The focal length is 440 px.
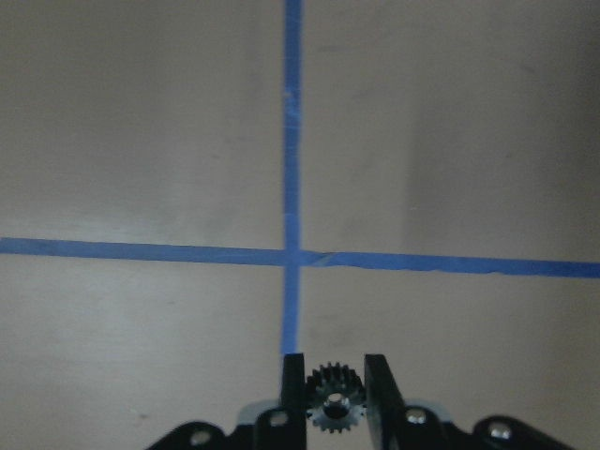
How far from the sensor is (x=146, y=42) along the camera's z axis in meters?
0.242

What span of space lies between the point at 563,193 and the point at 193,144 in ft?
0.714

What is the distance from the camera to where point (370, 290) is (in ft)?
0.875

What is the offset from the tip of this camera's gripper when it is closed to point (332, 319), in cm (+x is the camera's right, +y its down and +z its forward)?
(0.7, 0.1, 11.0)

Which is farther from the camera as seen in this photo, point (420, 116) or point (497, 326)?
point (497, 326)

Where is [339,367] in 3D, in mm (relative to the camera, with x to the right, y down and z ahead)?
(14, 53, 160)

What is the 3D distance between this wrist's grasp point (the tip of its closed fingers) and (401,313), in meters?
0.120

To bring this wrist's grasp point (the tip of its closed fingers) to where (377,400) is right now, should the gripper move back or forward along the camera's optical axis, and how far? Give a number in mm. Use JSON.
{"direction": "back", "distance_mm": 36}

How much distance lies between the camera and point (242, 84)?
245mm

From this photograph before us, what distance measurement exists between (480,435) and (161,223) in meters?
0.208

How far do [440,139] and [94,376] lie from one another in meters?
0.260

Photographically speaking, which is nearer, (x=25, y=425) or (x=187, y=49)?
(x=187, y=49)

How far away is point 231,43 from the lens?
24.1 cm

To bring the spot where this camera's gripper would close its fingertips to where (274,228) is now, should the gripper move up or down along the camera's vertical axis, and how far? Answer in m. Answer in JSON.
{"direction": "up", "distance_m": 0.056}

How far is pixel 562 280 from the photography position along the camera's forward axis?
265 mm

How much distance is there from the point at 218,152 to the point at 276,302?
0.317 feet

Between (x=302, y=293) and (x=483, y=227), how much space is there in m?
0.115

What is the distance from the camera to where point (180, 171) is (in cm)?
25.5

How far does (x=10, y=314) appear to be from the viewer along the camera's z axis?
27.2cm

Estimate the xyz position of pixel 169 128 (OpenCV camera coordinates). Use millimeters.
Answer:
(-76, -55, 250)

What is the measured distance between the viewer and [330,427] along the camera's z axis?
15.6 cm

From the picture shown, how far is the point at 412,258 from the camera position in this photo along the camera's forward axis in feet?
0.862

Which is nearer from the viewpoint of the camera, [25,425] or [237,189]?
[237,189]

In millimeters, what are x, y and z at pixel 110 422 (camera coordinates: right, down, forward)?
(-126, 129, 285)
